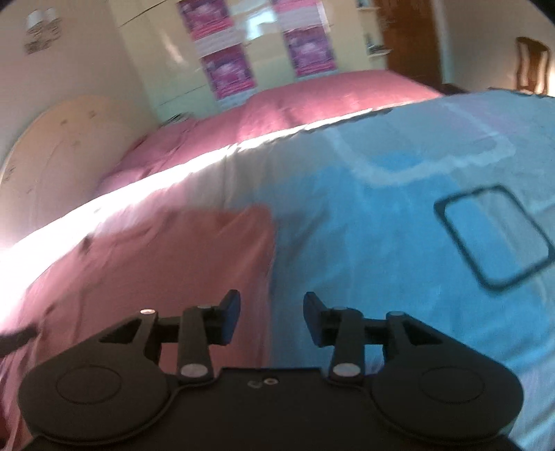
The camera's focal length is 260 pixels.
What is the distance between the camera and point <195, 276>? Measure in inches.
Approx. 9.5 inches.
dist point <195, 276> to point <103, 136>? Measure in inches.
Approx. 65.8 inches.
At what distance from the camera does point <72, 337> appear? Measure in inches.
Approx. 9.0 inches.
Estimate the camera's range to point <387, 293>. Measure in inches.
Approx. 6.8 inches.
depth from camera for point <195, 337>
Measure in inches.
Approx. 2.9 inches.
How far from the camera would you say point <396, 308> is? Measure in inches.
Approx. 6.5 inches.
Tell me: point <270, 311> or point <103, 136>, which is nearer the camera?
Point <270, 311>.
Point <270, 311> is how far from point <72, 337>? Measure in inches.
Approx. 10.0 inches.
